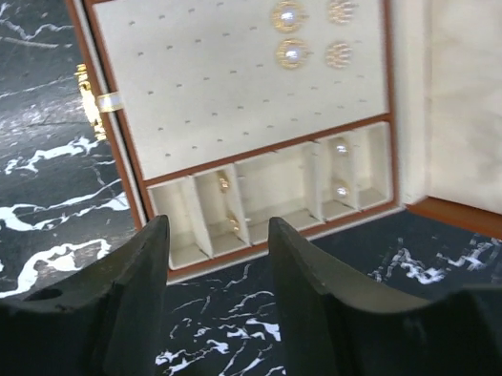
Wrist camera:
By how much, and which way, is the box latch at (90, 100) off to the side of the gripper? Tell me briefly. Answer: For the box latch at (90, 100): 6.5 cm to the left.
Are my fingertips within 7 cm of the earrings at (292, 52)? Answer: nope
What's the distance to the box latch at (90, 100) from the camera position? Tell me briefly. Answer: Close to 19.0 cm.
